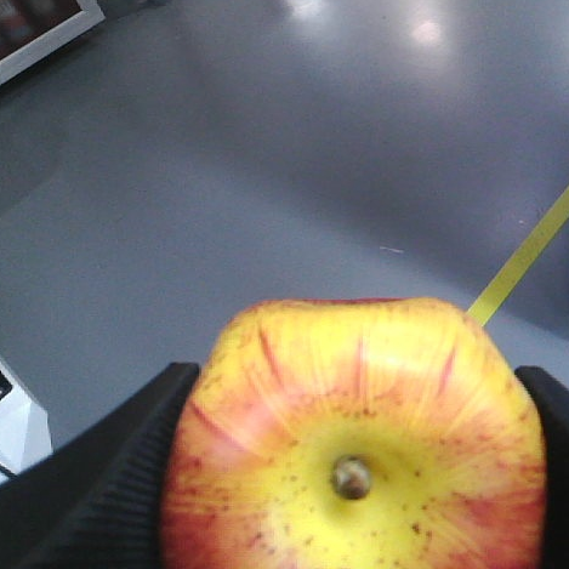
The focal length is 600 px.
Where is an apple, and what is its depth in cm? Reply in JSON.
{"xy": [362, 434], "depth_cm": 9.4}
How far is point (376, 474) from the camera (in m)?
0.094
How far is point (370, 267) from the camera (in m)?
1.586
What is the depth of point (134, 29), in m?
3.116
